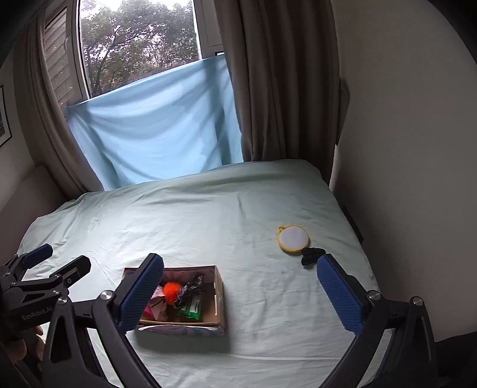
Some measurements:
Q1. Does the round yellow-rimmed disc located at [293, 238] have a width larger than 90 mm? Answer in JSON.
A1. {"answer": true}

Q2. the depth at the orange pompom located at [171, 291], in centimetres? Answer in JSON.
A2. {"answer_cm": 43.1}

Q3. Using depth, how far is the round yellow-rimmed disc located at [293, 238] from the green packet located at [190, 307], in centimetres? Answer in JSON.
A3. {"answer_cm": 37.6}

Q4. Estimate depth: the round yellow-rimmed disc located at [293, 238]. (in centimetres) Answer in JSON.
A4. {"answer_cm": 56.8}

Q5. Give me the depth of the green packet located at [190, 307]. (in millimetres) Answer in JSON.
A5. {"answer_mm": 415}

